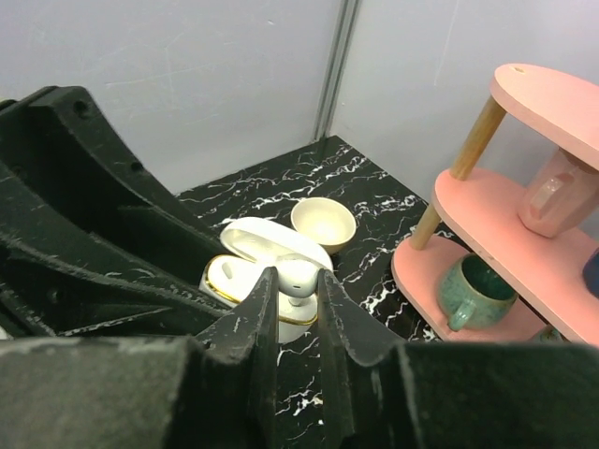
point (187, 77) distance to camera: 24.3 in
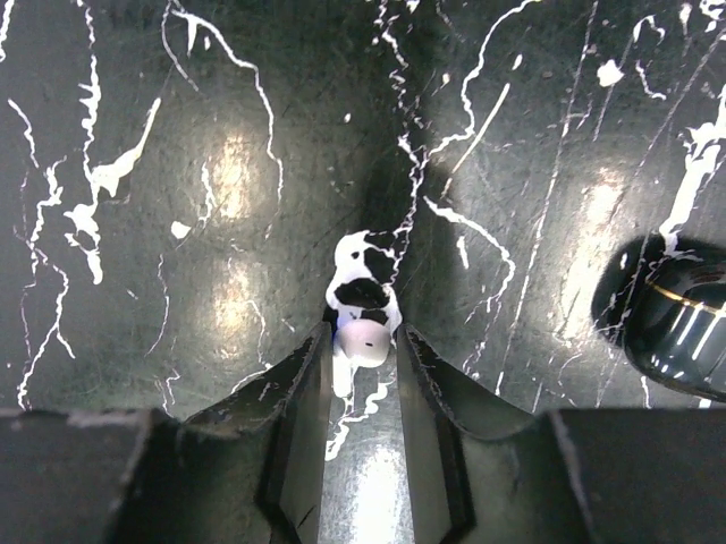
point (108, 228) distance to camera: 5.6 in
